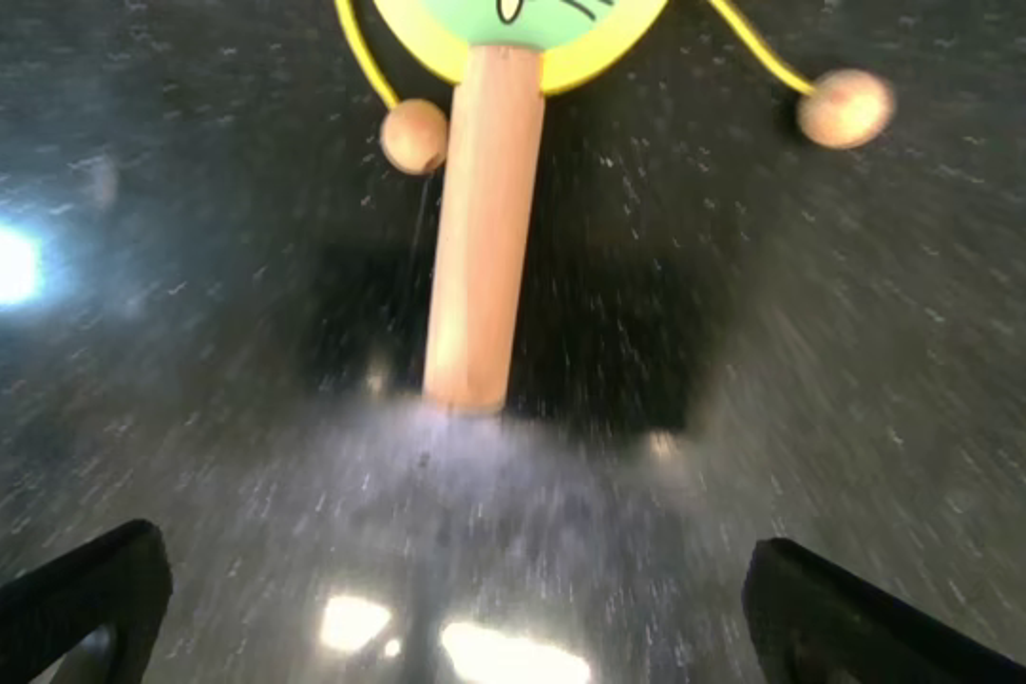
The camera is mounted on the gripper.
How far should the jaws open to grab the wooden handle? 0.014 m.
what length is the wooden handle 0.056 m.
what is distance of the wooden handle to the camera 0.094 m.
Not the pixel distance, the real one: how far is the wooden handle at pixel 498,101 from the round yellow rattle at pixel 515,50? 0.008 m.
